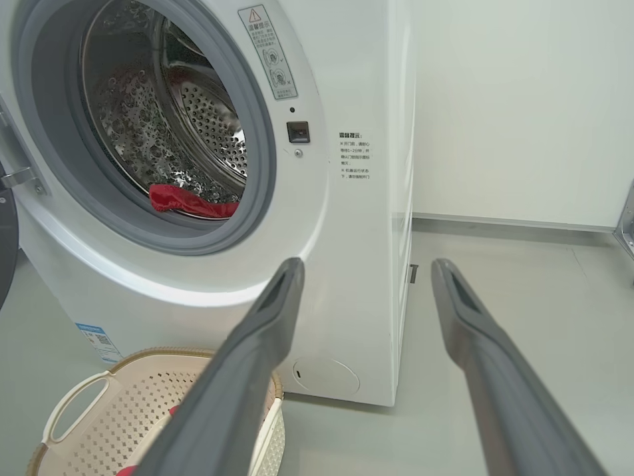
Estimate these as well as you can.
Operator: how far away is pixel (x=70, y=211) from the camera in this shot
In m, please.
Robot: Approx. 0.477 meters.
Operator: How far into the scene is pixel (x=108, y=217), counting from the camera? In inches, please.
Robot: Approx. 18.3 inches.
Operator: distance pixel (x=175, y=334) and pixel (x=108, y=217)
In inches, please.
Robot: Approx. 7.5 inches.
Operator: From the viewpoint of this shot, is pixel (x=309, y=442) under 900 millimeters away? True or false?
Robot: True.
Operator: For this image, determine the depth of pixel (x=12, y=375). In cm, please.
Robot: Approx. 67.1 centimeters.
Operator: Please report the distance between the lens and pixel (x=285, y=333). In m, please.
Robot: Approx. 0.087 meters.
